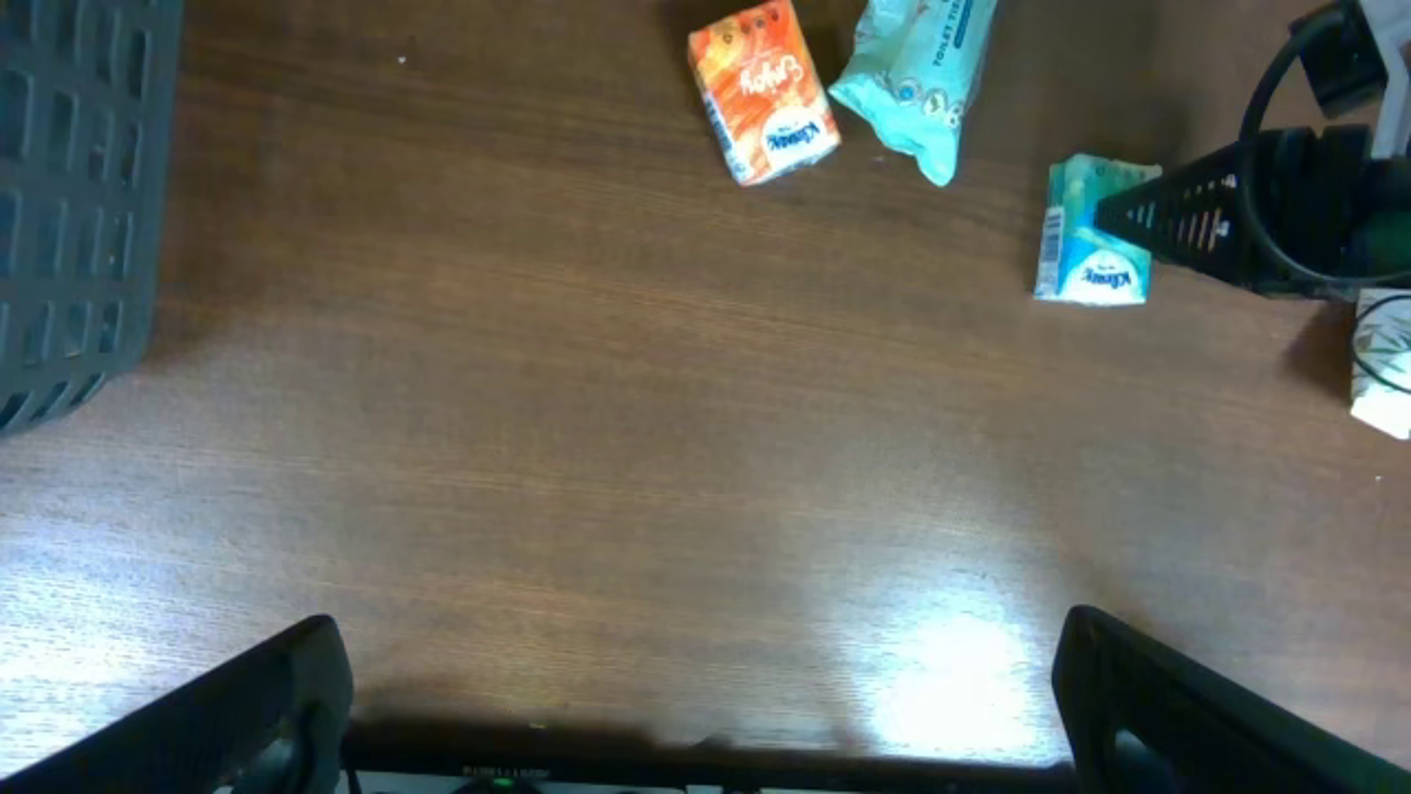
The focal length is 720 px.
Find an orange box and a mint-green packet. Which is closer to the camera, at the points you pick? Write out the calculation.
Orange box: pixel (752, 65), depth ~ 34.1 cm
Mint-green packet: pixel (1094, 267), depth ~ 37.9 cm
Depths: 34.1 < 37.9
Answer: orange box
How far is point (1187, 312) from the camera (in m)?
0.424
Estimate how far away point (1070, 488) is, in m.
0.427
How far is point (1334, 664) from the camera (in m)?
0.473
